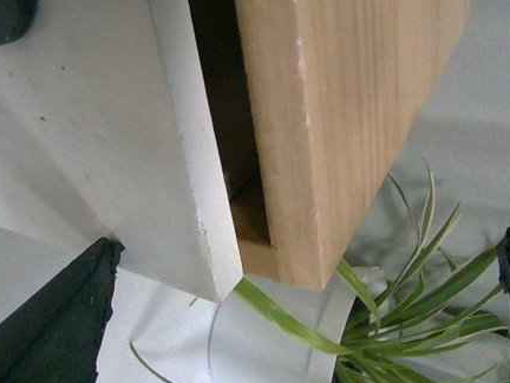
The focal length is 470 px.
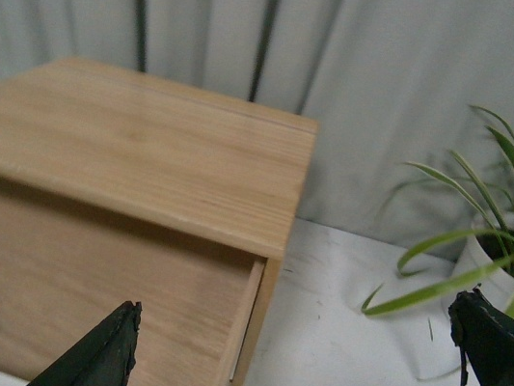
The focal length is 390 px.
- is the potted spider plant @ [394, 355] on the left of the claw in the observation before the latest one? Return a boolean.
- false
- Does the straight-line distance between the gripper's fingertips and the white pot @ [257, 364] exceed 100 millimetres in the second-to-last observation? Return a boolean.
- true
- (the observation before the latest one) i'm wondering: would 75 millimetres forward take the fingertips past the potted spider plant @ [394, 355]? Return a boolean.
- false
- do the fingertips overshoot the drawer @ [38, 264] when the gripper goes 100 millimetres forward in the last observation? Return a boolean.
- false
